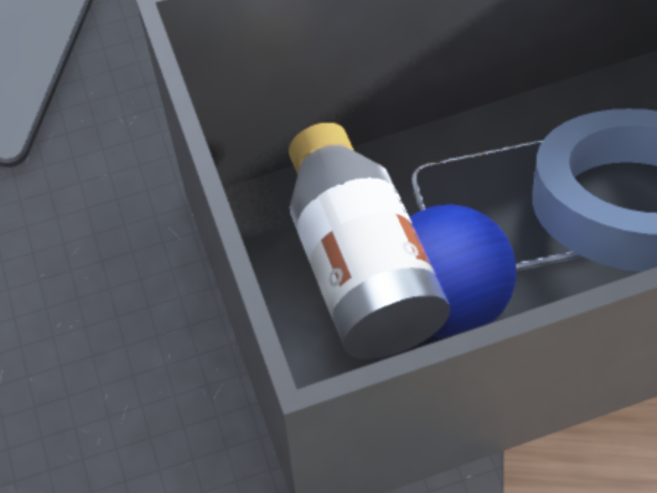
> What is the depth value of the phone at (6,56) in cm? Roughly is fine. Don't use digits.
sixty-five centimetres
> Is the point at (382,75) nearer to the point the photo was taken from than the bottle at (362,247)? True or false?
false
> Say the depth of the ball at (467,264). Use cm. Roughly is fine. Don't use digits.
fifty-one centimetres
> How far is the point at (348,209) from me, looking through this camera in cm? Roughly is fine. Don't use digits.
forty-nine centimetres
